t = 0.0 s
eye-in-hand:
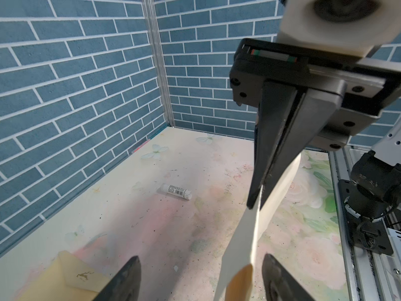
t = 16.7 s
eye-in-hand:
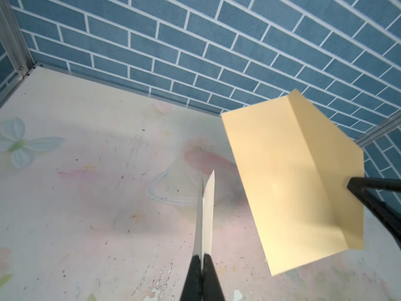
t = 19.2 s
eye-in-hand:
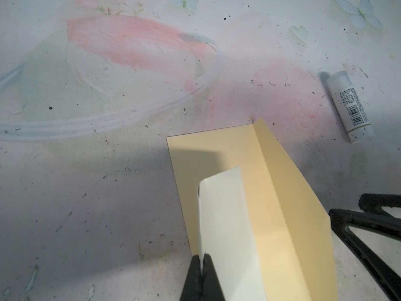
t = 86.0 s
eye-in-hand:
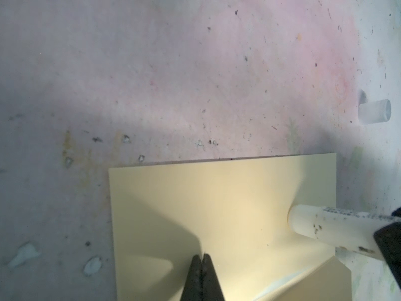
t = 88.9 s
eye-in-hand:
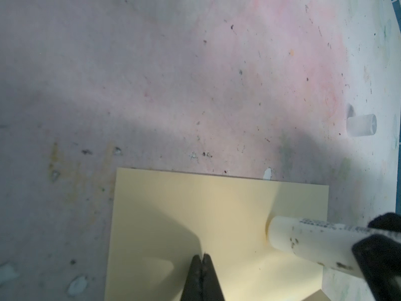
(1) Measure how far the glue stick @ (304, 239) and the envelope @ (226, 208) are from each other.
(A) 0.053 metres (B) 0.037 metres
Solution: (A) 0.053 metres
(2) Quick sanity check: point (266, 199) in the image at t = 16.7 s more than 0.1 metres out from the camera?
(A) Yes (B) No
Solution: (A) Yes
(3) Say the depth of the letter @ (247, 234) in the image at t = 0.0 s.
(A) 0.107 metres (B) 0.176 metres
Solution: (A) 0.107 metres
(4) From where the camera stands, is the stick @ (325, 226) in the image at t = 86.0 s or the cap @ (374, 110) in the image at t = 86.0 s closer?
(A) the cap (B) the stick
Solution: (B) the stick
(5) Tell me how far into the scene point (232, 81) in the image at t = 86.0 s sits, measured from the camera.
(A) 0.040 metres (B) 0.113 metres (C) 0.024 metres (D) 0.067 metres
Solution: (B) 0.113 metres
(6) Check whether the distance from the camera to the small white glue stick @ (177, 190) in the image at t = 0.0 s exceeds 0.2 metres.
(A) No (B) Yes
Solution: (B) Yes
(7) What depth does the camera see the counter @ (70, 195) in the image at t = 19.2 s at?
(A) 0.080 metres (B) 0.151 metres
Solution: (B) 0.151 metres
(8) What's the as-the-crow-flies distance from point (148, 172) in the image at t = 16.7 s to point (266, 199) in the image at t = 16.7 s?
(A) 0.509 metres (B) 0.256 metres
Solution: (B) 0.256 metres
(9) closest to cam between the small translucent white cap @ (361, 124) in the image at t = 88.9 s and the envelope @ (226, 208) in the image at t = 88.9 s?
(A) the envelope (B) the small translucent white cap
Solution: (A) the envelope
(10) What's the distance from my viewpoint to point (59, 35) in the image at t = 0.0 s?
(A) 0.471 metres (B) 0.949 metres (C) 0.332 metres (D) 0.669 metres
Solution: (A) 0.471 metres
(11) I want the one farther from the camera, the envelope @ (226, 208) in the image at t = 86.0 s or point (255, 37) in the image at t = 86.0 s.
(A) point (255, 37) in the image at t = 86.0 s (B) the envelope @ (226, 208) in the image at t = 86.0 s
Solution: (A) point (255, 37) in the image at t = 86.0 s
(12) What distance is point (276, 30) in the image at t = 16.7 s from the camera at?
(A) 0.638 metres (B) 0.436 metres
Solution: (B) 0.436 metres
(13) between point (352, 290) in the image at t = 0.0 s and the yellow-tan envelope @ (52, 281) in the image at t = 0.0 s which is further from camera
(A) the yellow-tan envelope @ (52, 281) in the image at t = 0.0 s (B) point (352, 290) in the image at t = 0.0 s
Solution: (A) the yellow-tan envelope @ (52, 281) in the image at t = 0.0 s
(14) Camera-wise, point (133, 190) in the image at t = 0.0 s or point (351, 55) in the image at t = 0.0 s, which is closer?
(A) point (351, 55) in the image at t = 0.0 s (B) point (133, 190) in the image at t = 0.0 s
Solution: (A) point (351, 55) in the image at t = 0.0 s
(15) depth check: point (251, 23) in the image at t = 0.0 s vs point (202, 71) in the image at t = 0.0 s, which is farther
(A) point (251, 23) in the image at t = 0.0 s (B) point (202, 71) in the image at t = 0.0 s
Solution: (B) point (202, 71) in the image at t = 0.0 s
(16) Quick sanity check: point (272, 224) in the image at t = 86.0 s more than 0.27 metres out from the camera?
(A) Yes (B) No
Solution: (B) No
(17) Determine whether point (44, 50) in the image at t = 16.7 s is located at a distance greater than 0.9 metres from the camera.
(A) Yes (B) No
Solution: (B) No
